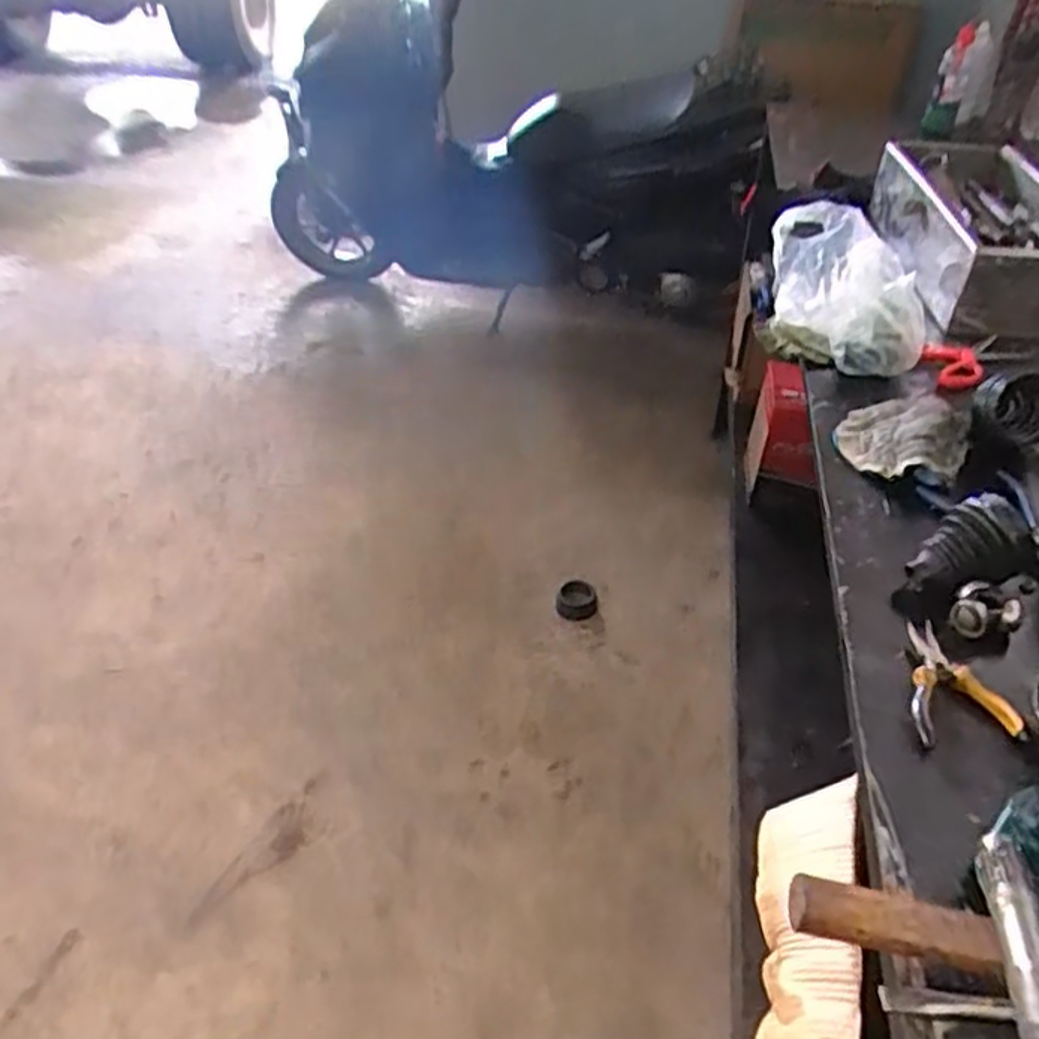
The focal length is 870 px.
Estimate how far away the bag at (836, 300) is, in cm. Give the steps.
Opposite edges: (846, 204), (846, 375)
Actual span ≈ 24.6 cm
Span in pixels = 375 - 204 = 171 px
Distance = focal length * actual span / span in pixels = 870 * 24.6 / 171 = 125.2 cm
